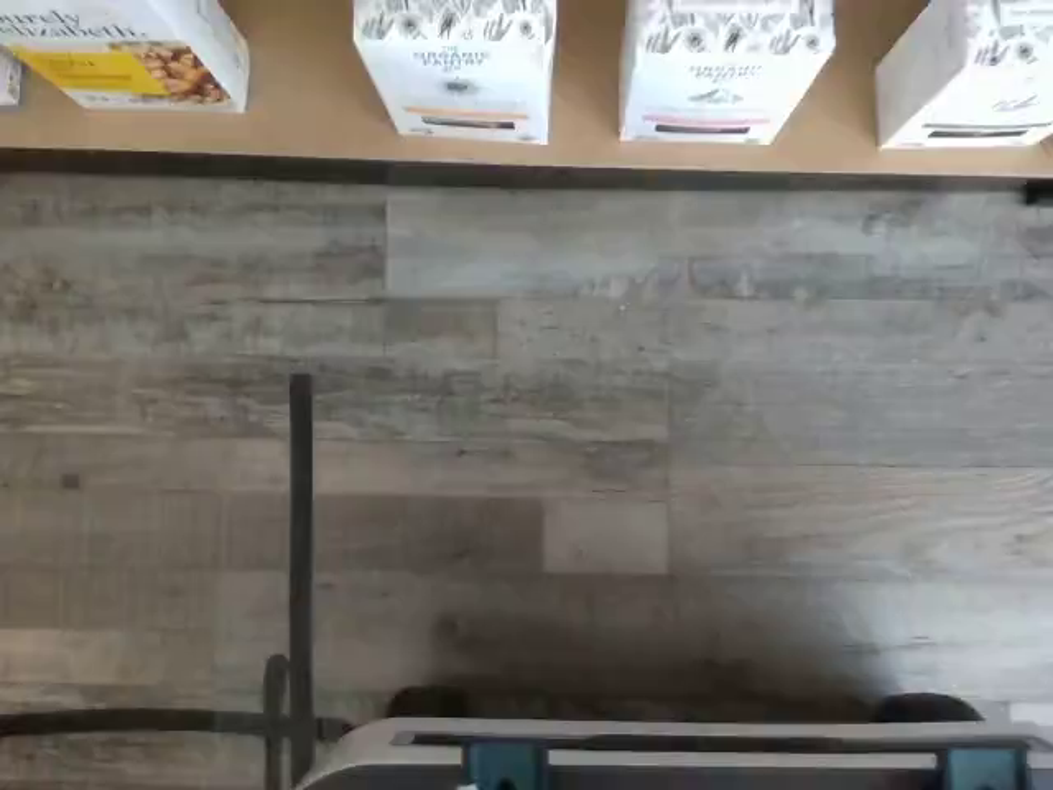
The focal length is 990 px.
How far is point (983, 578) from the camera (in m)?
0.839
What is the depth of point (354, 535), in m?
0.851
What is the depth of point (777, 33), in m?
0.611
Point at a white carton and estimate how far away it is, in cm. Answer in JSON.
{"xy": [456, 65], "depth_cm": 64.7}
